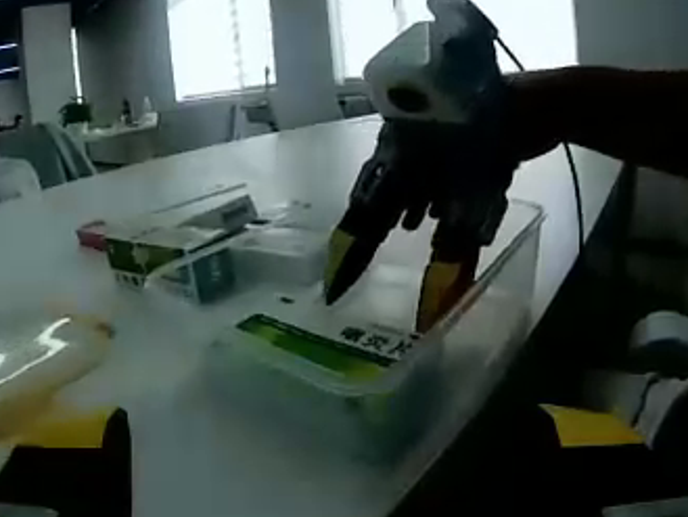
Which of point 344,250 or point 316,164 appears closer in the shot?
point 344,250

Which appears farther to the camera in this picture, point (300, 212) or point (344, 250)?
point (300, 212)

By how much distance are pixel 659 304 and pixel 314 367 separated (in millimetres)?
1882

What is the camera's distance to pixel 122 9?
4451 millimetres

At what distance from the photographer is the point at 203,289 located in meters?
0.351

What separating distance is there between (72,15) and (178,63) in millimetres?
2379

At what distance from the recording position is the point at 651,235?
1959 mm

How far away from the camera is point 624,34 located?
5.538ft

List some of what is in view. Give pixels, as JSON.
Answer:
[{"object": "clear-walled bin", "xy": [482, 308]}]

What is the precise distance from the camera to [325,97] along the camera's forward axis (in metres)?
3.060

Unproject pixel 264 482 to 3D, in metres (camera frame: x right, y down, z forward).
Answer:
(-0.036, 0.105, 0.185)

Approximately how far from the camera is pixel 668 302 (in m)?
1.484

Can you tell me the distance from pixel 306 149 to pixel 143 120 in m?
2.837

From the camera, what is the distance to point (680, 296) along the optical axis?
1.508 m

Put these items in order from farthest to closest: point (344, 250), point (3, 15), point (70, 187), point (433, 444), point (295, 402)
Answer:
point (3, 15)
point (70, 187)
point (344, 250)
point (295, 402)
point (433, 444)

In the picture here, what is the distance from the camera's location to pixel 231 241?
38.6cm

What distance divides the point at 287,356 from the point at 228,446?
0.077 m

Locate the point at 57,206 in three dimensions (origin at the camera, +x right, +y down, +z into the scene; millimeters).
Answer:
(-574, -89, 750)
